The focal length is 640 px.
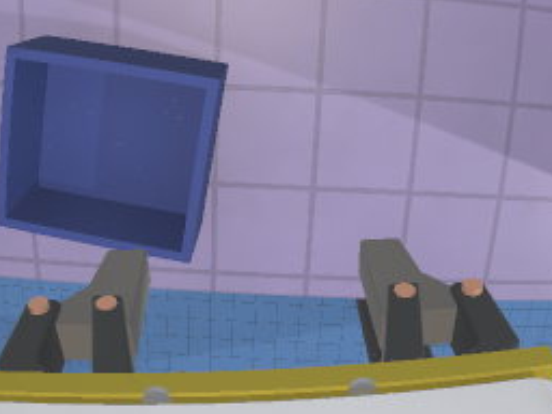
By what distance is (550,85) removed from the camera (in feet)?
0.98

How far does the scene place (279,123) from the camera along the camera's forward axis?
1.003 feet

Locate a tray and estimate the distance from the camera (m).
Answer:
(106,145), 0.306 m

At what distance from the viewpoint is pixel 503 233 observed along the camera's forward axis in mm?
325

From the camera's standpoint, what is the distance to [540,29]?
0.29 meters

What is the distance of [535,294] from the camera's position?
1.108 ft

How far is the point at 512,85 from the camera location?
0.30 meters

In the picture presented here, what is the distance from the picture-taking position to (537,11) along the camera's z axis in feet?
0.94

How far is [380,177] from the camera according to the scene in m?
0.32

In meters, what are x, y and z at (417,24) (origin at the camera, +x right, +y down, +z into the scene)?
(0.066, -0.085, 0.289)
